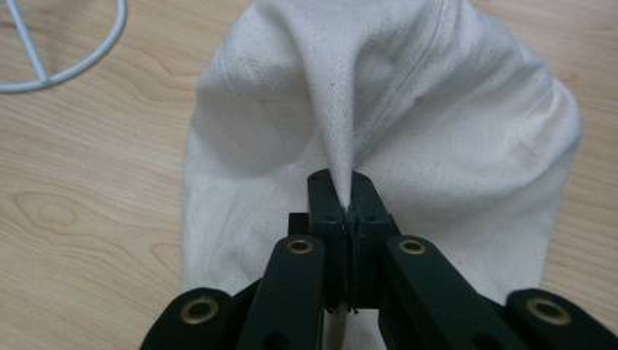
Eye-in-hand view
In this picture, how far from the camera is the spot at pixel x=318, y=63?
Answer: about 9.6 centimetres
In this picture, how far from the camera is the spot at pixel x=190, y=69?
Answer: about 23.6 centimetres
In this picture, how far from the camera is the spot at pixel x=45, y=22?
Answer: about 25.2 centimetres
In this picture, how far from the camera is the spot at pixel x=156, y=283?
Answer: about 17.9 centimetres
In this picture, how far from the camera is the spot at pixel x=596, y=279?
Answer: about 18.1 centimetres
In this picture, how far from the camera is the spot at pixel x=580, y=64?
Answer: about 24.0 centimetres
